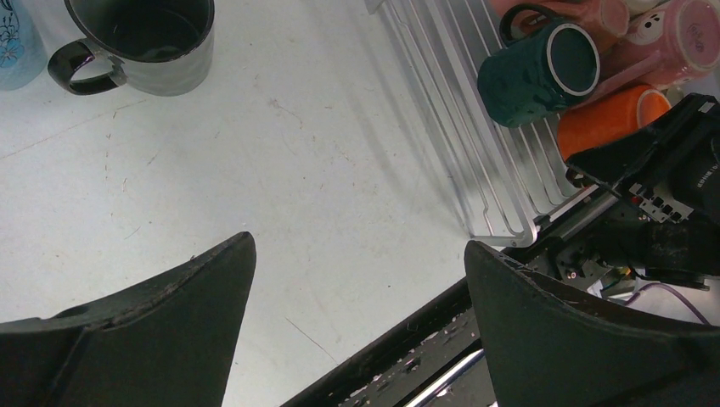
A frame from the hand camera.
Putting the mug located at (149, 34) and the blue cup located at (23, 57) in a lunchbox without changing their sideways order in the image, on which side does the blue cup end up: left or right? left
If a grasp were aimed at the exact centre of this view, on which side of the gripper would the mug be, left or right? left
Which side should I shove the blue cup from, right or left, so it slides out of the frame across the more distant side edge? left
